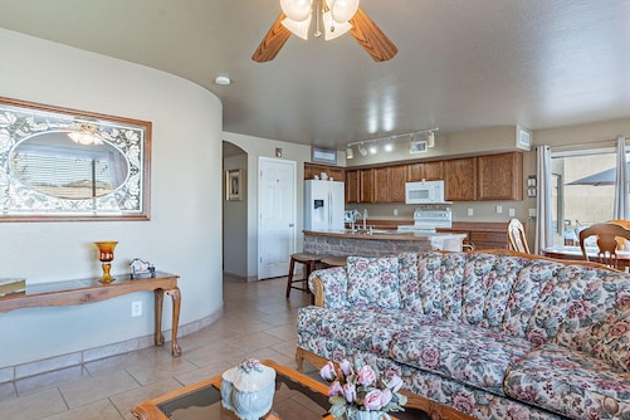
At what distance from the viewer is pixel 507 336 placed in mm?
2161

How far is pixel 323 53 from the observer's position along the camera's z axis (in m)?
2.89

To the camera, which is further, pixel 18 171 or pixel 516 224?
pixel 516 224

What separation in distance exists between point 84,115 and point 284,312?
281 cm

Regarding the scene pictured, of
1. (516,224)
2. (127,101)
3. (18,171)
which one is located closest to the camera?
(18,171)

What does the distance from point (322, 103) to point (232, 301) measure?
2809mm

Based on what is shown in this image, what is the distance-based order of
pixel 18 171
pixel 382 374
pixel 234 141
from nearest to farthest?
pixel 382 374
pixel 18 171
pixel 234 141

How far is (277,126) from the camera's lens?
5.34m

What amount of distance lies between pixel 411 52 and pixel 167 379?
306cm

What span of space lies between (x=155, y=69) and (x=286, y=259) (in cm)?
403

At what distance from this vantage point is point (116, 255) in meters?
3.14

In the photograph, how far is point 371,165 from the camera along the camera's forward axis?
725cm

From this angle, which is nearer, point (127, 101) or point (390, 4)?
point (390, 4)

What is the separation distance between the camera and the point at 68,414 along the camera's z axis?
2.21 metres

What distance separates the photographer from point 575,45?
2.64 m

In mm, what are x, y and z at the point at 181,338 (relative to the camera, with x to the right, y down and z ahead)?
(-1262, 1228, 3493)

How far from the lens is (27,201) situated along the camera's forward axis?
2735 mm

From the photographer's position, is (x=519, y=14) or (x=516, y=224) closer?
(x=519, y=14)

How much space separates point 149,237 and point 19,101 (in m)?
1.35

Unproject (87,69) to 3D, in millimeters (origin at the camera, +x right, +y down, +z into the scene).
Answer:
(-1814, -1119, 3010)

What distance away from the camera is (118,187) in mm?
3149

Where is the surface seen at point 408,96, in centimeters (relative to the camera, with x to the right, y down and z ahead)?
(102, -124, 395)

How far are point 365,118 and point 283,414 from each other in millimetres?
4101
